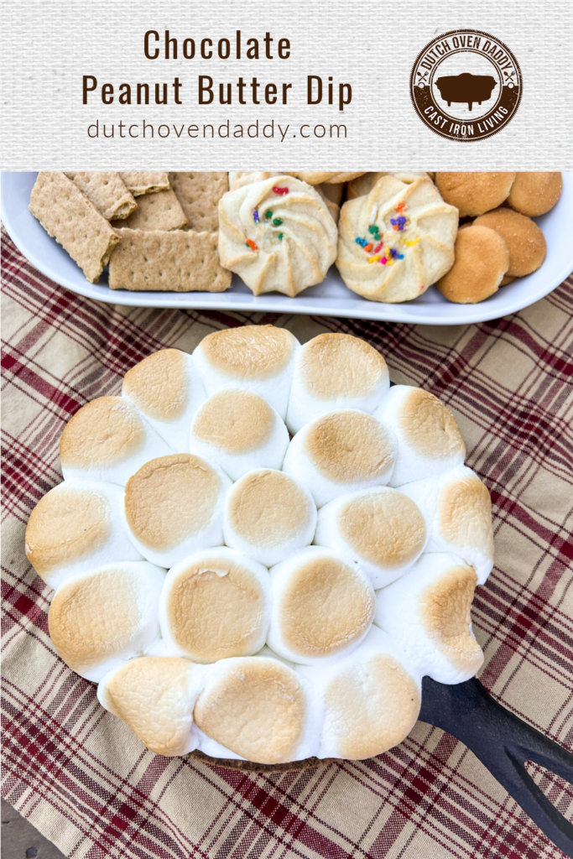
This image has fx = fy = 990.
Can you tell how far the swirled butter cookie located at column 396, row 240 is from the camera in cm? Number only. 51.0
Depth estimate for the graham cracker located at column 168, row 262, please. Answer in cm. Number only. 50.4
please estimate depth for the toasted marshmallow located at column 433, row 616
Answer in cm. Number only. 42.0
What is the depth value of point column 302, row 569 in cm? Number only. 41.5
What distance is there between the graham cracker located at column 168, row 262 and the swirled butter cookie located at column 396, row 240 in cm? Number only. 11.8
